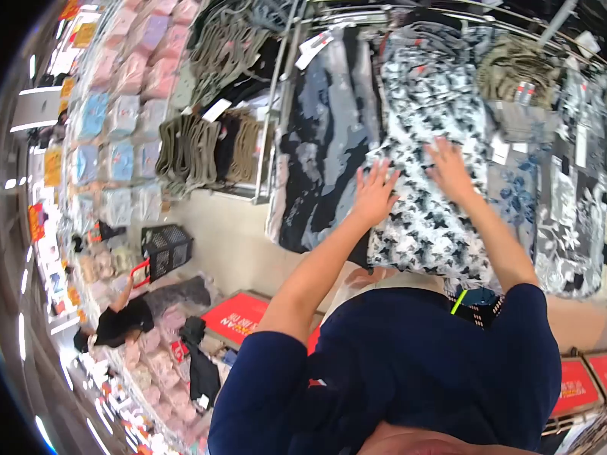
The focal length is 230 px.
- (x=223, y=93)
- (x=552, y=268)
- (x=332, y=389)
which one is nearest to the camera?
(x=332, y=389)

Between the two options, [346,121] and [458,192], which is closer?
[458,192]

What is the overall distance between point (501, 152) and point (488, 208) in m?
0.222

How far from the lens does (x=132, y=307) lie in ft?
5.658

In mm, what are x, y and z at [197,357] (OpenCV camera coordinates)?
(-700, 800, 1200)

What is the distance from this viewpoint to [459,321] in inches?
11.23

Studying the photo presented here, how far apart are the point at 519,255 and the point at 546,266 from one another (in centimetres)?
23.3

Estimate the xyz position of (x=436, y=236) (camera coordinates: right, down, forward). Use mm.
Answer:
(319, 21, 498)

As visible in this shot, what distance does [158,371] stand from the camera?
7.325 ft

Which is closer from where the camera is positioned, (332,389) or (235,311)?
(332,389)

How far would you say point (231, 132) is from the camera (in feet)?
2.269

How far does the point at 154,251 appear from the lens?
6.500 feet

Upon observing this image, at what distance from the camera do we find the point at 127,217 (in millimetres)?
1780

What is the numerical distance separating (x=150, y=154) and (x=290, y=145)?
1.851 m

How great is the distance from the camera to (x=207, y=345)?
1.205 m

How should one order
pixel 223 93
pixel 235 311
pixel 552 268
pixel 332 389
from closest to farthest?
pixel 332 389 < pixel 552 268 < pixel 223 93 < pixel 235 311

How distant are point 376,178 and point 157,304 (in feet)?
6.245

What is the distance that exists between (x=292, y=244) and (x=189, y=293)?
1798mm

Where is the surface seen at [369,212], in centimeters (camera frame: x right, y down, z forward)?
(14.6, -3.3, 51.0)

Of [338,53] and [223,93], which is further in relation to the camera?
[223,93]

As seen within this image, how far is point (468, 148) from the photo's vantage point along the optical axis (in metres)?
0.458

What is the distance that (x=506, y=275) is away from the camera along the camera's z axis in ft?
1.028

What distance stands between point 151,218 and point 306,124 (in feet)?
6.419
